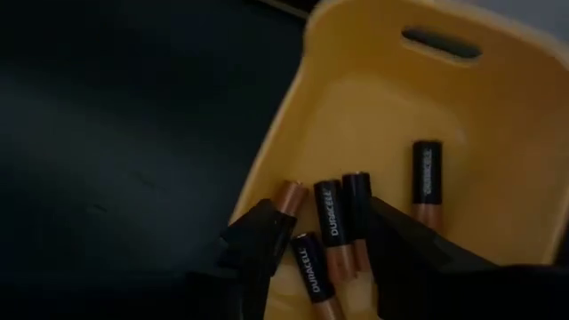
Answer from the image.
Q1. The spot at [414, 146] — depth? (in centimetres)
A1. Its depth is about 14.4 centimetres.

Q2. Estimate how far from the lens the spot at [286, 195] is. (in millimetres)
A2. Maybe 139 millimetres.

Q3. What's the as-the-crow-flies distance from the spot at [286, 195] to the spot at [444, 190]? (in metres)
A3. Best guess: 0.078 metres.

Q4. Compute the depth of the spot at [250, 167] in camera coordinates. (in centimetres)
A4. I'd estimate 16.3 centimetres.

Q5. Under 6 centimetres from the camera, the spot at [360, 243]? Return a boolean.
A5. False

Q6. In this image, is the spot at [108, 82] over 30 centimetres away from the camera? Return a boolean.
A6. False

